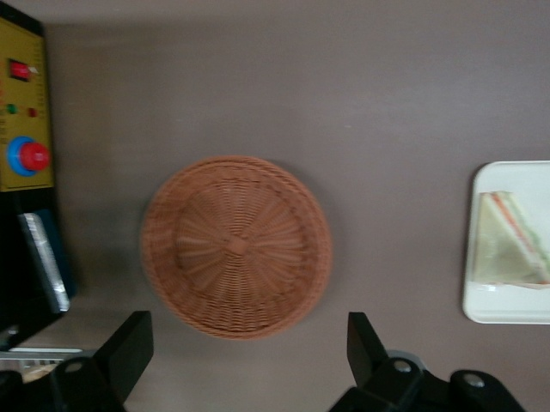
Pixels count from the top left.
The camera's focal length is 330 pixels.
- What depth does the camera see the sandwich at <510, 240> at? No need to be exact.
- about 52 centimeters
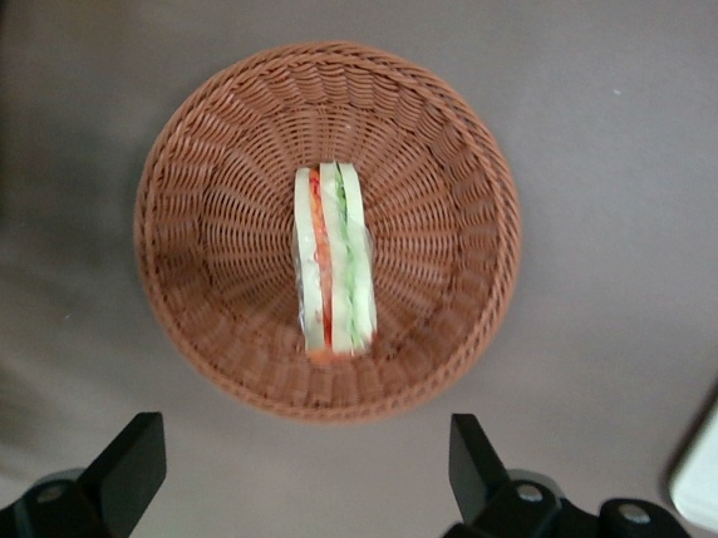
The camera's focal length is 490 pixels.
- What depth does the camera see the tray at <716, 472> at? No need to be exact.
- about 45 centimeters
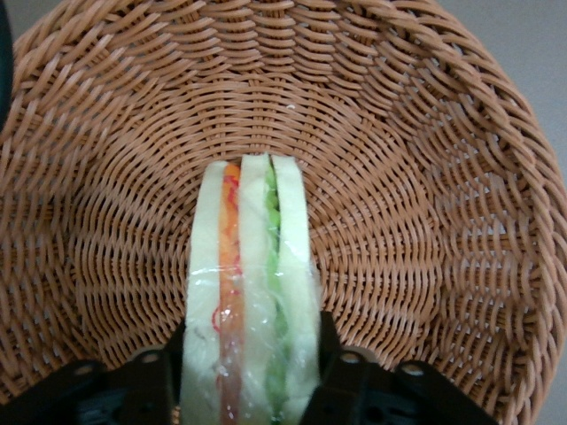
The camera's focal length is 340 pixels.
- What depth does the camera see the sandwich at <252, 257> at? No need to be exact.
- about 14 centimeters
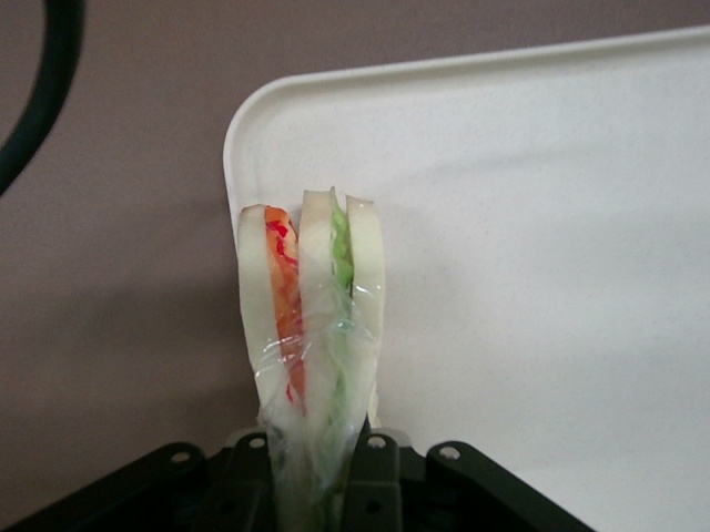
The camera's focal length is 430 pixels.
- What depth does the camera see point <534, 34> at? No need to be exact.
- about 18 centimeters
